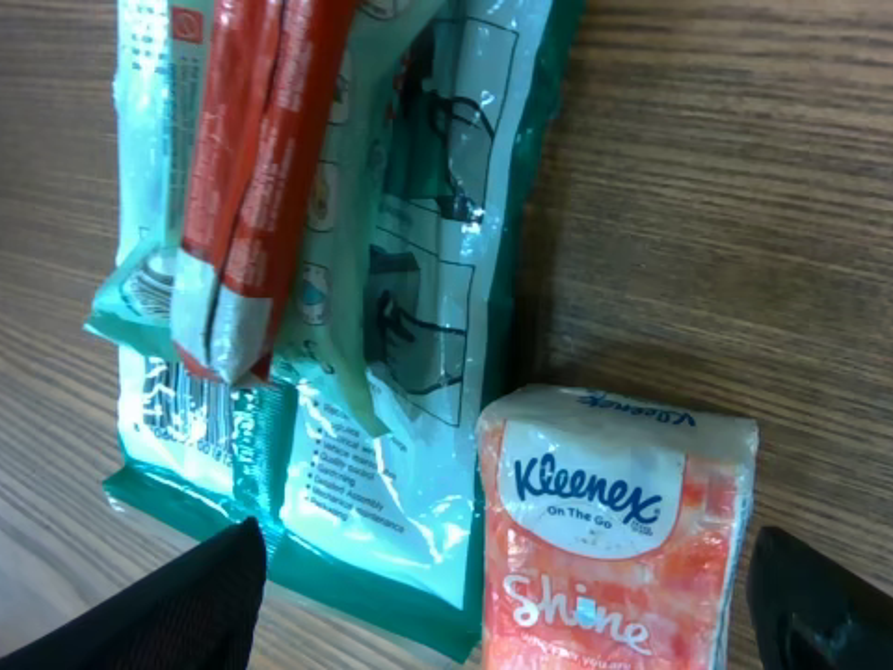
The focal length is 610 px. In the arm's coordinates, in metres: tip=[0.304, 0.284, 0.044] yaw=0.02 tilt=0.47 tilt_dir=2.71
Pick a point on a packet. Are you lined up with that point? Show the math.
Packet: pixel (616, 473)
Where the gripper would land: (561, 485)
Offset right in the picture ≈ 0.011 m
Offset up in the picture ≈ 0.004 m
Picture right, in the arm's axes = (cos(yaw), sin(yaw)) = (cos(0.02), sin(0.02)) = (1.000, 0.020)
Picture up, in the arm's axes = (-sin(yaw), cos(yaw)) = (-0.020, 1.000)
Move = offset right × picture right + offset up × picture up = 0.011 × (1.000, 0.020) + 0.004 × (-0.020, 1.000) = (0.011, 0.004) m
New position = tip + move = (0.304, 0.284) + (0.011, 0.004) = (0.315, 0.288) m
Distance to move = √(0.011² + 0.004²) = 0.012 m
Lined up (within 0.02 m)? 0.012 < 0.02, so yes
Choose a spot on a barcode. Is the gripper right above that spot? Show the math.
Barcode: pixel (186, 401)
Where the gripper would land: (561, 485)
Offset right in the picture ≈ -0.128 m
Offset up in the picture ≈ -0.007 m (measured in the arm's xy plane; from this camera angle, the point appears above the landing spot)
Picture right, in the arm's axes = (cos(yaw), sin(yaw)) = (cos(0.02), sin(0.02)) = (1.000, 0.020)
Picture up, in the arm's axes = (-sin(yaw), cos(yaw)) = (-0.020, 1.000)
Move = offset right × picture right + offset up × picture up = -0.128 × (1.000, 0.020) + (-0.007) × (-0.020, 1.000) = (-0.128, -0.010) m
New position = tip + move = (0.304, 0.284) + (-0.128, -0.010) = (0.176, 0.274) m
Distance to move = √((-0.128)² + (-0.010)²) = 0.128 m
Lined up (within 0.02 m)? 0.128 ≥ 0.02, so no
